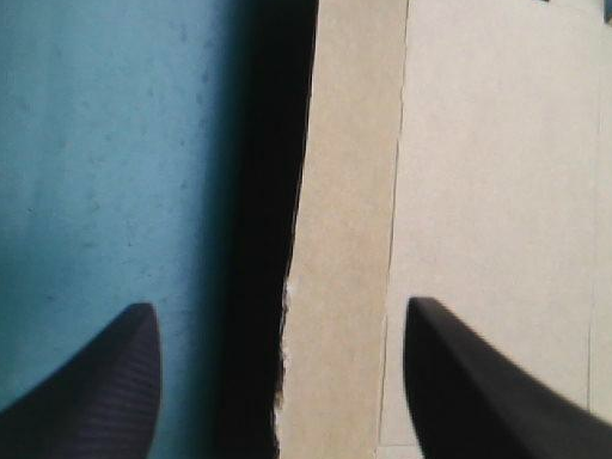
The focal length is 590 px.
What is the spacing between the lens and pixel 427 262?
1.061ft

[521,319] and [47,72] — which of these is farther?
[521,319]

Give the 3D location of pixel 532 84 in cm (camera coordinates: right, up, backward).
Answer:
(13.9, 9.0, -36.7)

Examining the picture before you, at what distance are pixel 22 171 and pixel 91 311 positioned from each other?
6.0 centimetres

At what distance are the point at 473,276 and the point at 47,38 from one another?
24.9cm

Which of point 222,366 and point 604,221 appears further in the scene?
point 604,221

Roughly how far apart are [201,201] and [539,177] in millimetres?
222

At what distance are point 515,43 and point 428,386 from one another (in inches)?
12.36

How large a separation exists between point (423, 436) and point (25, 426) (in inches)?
2.43

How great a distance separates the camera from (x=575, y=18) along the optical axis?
38.8 centimetres

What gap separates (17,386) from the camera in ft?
0.715

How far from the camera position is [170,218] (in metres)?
0.247

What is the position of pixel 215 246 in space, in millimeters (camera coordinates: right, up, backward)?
(-40, -8, -258)

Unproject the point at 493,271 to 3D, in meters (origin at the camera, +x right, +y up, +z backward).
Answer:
(0.107, -0.024, -0.350)

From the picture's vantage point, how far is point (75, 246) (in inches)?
8.95

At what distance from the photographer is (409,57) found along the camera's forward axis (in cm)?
31.5

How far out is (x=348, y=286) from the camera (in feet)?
0.887

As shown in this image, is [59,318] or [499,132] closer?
[59,318]

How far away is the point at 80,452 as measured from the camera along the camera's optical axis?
71mm

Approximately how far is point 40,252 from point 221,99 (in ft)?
0.325

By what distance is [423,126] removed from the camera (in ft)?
1.053
